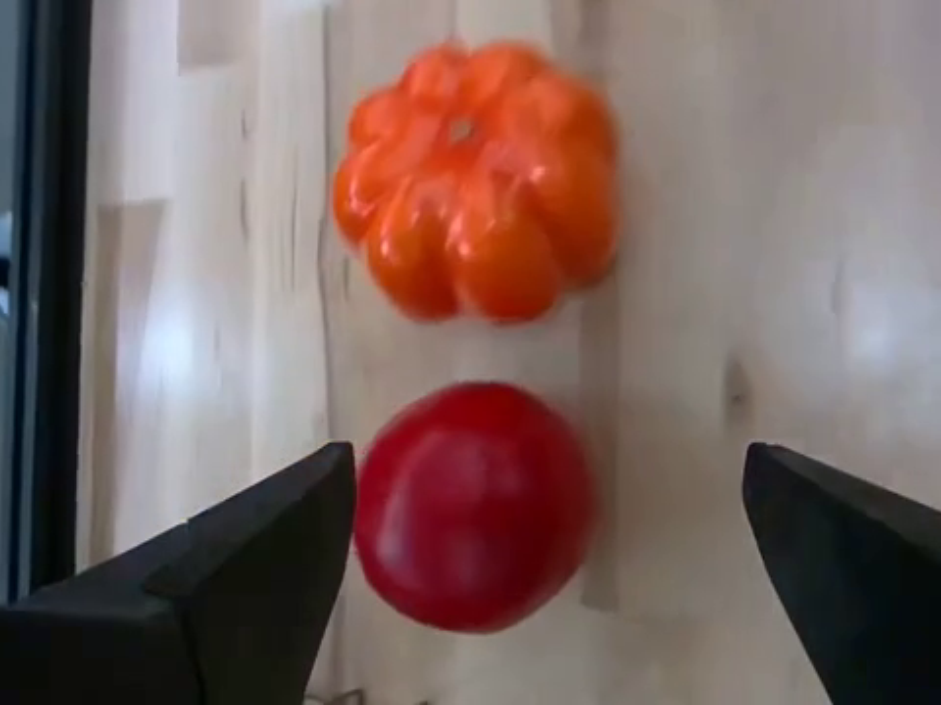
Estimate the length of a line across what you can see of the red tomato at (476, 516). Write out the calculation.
Physical size ≈ 6.5 cm
Endpoints: (476, 382), (476, 631)
Size in the image = 631 - 382 = 249 px
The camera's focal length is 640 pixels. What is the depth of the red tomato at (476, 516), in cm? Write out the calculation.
Depth = focal length × physical size / size in the image = 640 × 6.5 / 249 = 16.7 cm
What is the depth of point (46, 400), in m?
0.272
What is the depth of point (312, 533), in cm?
8.6
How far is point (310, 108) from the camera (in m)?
0.246
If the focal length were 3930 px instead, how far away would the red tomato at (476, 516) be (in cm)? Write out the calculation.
Depth = focal length × physical size / size in the image = 3930 × 6.5 / 249 = 102.6 cm
